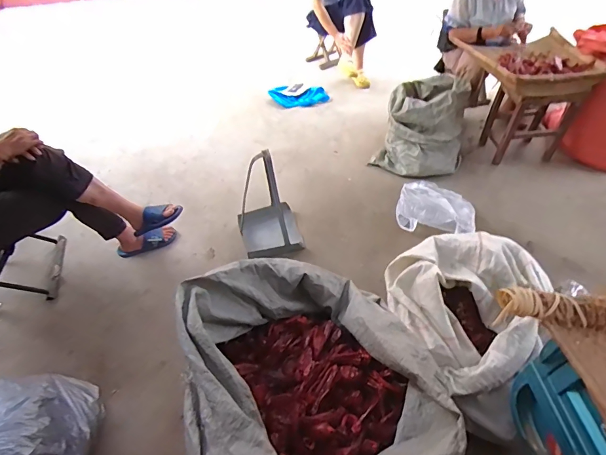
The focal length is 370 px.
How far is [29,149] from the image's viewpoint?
1.245 meters

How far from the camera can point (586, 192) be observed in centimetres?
203.9

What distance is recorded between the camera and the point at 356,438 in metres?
0.809

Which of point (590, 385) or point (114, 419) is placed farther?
point (114, 419)

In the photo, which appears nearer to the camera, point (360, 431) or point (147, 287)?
point (360, 431)

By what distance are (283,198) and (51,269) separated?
113.5 cm

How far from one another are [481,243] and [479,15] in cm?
153.3

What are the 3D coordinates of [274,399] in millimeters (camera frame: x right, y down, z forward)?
(-66, 399, 863)

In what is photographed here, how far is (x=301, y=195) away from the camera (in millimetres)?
2191

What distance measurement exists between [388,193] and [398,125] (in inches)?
15.75

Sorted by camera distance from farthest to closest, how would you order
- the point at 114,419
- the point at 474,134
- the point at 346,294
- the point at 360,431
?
the point at 474,134
the point at 114,419
the point at 346,294
the point at 360,431

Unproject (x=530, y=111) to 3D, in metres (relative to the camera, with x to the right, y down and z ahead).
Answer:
(1.311, -0.670, 2.182)

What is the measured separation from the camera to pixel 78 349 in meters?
1.479

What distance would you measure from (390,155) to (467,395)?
4.573 ft

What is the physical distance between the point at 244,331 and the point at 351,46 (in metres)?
2.269

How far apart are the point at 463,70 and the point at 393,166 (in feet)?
2.188

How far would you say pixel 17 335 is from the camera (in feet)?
4.723

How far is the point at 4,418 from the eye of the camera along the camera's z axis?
39.26 inches

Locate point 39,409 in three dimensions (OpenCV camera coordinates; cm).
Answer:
(-74.3, 51.3, 103.4)

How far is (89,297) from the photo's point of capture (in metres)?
1.595

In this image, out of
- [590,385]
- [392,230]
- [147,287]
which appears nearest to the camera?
[590,385]

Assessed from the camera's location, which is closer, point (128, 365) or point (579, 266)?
point (128, 365)

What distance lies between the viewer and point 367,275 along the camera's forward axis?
1.710m
